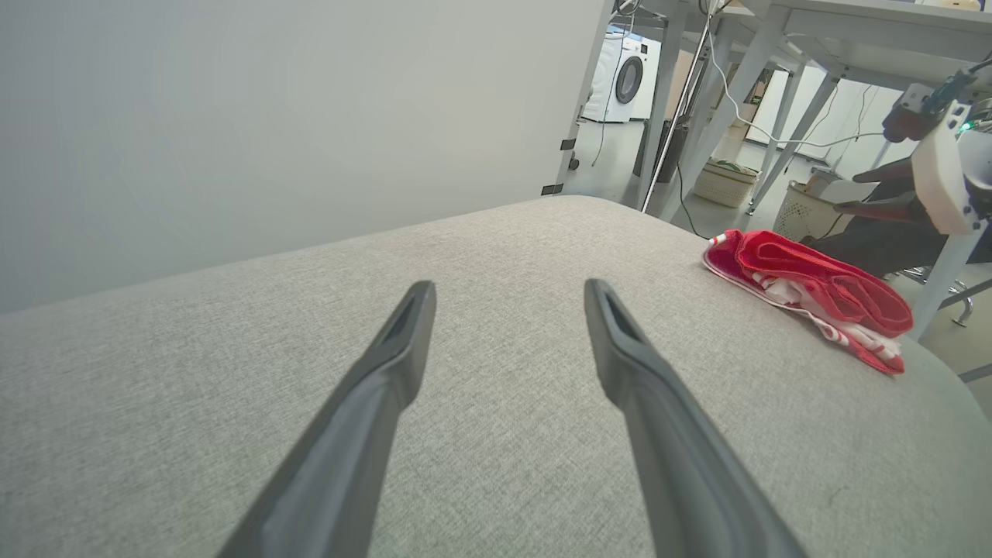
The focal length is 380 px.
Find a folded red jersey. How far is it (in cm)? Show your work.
Pixel: (822, 290)
Endpoints: (801, 315), (834, 259)
Span in pixels = sqrt((834 - 801)**2 + (315 - 259)**2) = 65 px
Actual span ~ 5.6 cm
Depth = focal length * actual span / span in pixels = 380 * 5.6 / 65 = 32.7 cm
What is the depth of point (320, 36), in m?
0.41
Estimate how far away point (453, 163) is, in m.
0.61
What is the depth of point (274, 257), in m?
0.29
